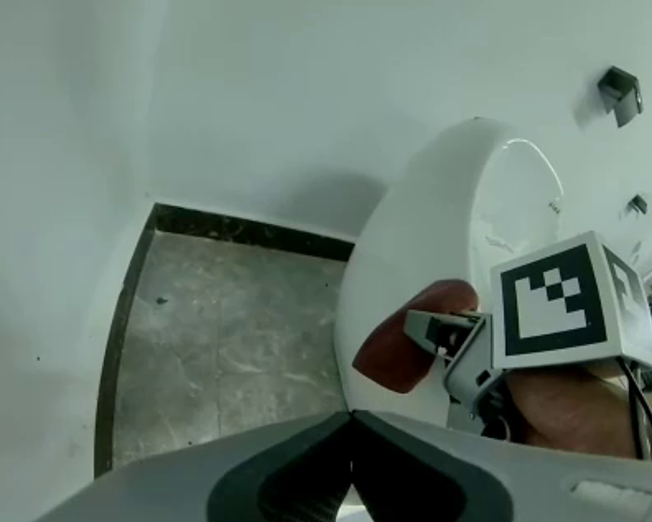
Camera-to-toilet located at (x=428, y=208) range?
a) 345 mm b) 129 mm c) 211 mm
a) 345 mm

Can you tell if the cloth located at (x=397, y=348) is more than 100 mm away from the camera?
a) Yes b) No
a) Yes

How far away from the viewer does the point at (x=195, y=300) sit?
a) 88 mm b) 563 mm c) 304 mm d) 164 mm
b) 563 mm

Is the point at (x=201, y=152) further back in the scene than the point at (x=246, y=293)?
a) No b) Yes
a) No

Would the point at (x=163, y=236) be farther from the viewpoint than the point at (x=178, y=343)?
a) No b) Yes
b) Yes

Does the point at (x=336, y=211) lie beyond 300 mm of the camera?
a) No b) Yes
b) Yes

